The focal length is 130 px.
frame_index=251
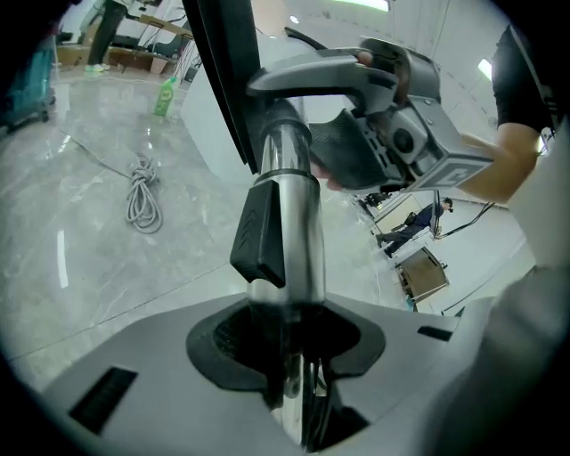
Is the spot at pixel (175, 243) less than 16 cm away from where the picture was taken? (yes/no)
No
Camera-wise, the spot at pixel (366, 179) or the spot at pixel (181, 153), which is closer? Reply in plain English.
Looking at the spot at pixel (366, 179) and the spot at pixel (181, 153), the camera sits closer to the spot at pixel (366, 179).
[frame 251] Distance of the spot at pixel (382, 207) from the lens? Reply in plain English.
The image puts the spot at pixel (382, 207) at a depth of 427.4 cm.
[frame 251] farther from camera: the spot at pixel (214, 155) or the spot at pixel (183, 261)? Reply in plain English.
Of the spot at pixel (214, 155) and the spot at pixel (183, 261), the one sitting further away is the spot at pixel (214, 155).
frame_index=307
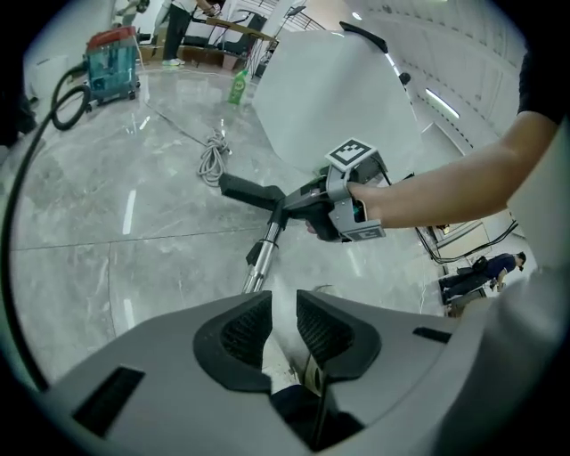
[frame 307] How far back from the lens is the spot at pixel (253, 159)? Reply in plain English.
Looking through the camera, the spot at pixel (253, 159) is about 49.4 cm away.
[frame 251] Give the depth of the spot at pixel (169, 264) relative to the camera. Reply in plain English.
Measured from the camera, the spot at pixel (169, 264) is 24.0 cm away.
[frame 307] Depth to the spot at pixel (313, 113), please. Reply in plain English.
The scene depth at the spot at pixel (313, 113) is 39.9 cm.
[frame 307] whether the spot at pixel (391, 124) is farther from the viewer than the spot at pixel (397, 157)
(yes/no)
No
